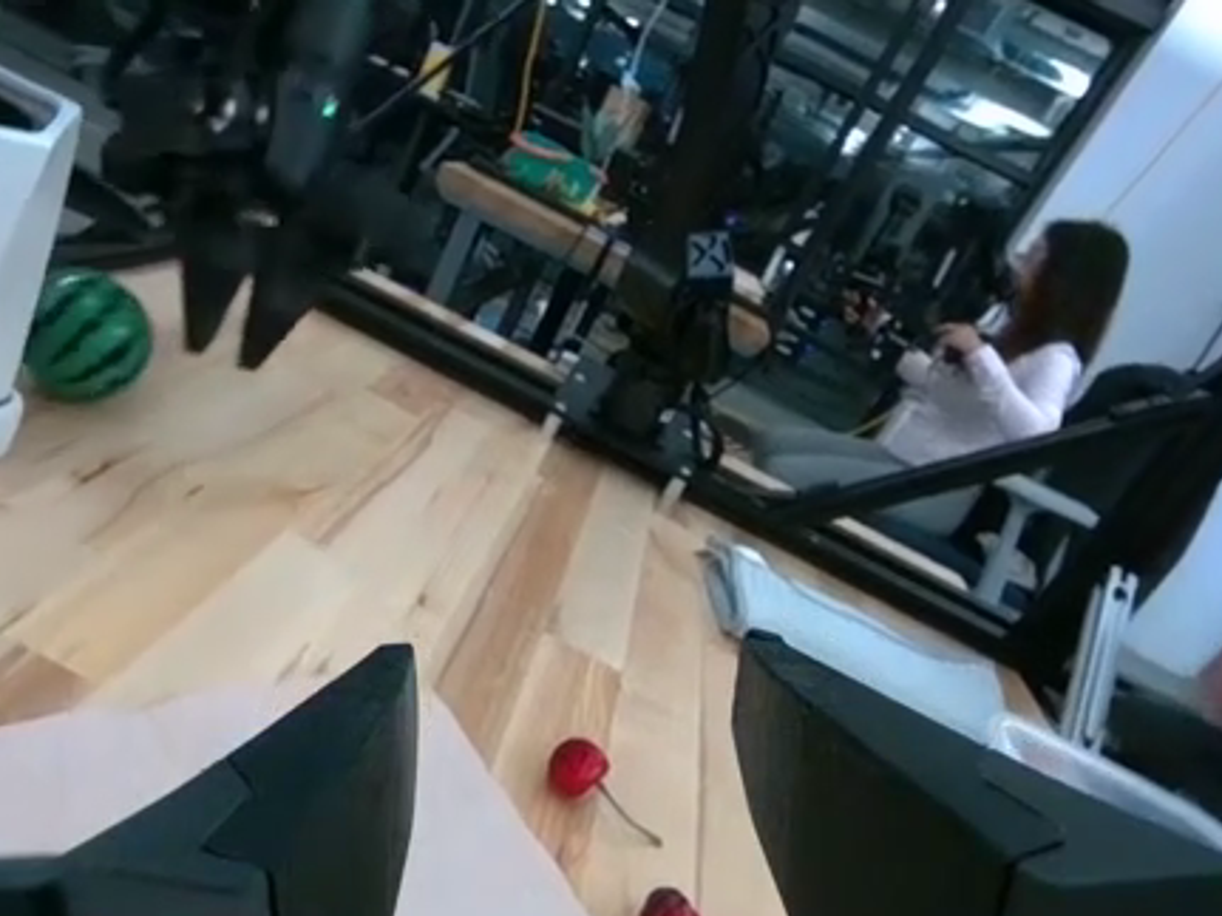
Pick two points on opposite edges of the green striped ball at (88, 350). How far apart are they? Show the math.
Physical span ~ 6.1 cm
Edges: (76, 400), (107, 276)
Apparent span = sqrt((107 - 76)**2 + (400 - 276)**2) = 128 px
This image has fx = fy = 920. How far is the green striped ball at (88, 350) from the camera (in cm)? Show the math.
Distance from the camera = focal length * physical span / apparent span = 920 * 6.1 / 128 = 43.8 cm
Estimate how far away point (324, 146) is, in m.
0.409
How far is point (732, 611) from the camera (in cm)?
55.9
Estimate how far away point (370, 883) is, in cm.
8.1
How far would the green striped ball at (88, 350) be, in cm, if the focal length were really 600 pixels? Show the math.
Distance from the camera = focal length * physical span / apparent span = 600 * 6.1 / 128 = 28.6 cm
